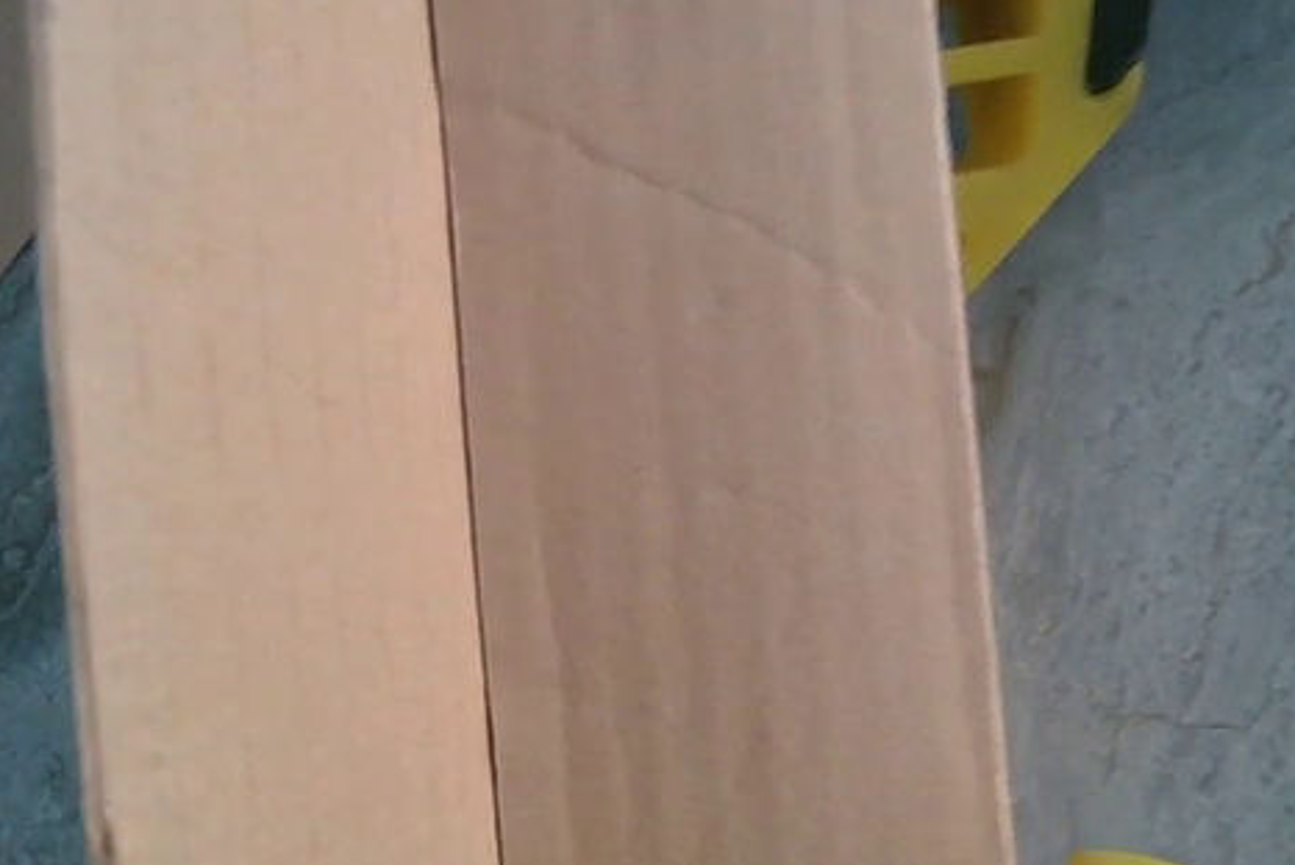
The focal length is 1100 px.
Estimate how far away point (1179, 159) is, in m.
0.18
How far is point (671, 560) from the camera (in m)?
0.07
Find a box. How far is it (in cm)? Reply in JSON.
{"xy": [526, 582], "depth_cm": 6.8}
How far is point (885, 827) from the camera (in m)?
0.07
